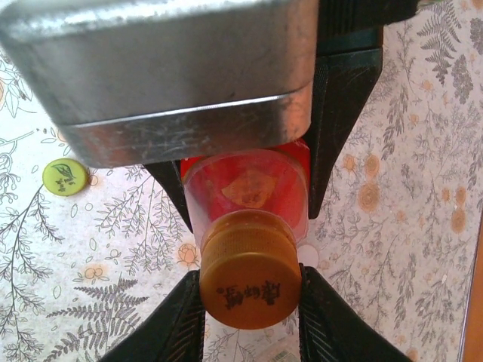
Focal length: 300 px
Suppose a robot labels objects in order along a horizontal pass, and the yellow-green cap near (64,176) gets an earlier label than the ribbed round orange plastic cap near (250,279). Did it start at the right or left? left
If a cursor that belongs on the ribbed round orange plastic cap near (250,279) sat on the yellow-green cap near (64,176) instead, which way would it be off, left or right? left
Starting at the camera, which would the arm touch after the longer straight move, the ribbed round orange plastic cap near (250,279) or the yellow-green cap near (64,176)? the yellow-green cap
If a cord tied at the lens exactly reached the ribbed round orange plastic cap near (250,279), would it be too short for the yellow-green cap near (64,176)? yes
